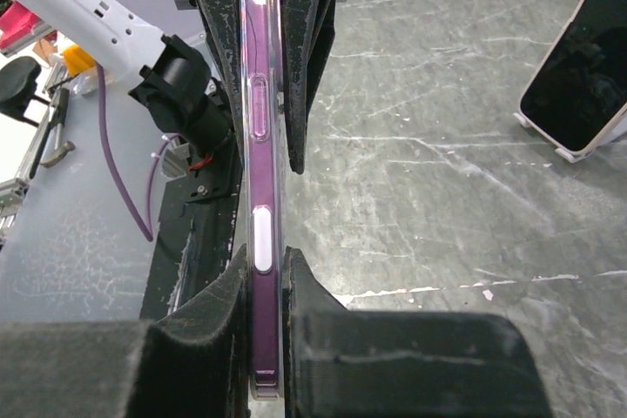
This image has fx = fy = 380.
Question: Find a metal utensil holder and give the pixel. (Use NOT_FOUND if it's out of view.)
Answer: NOT_FOUND

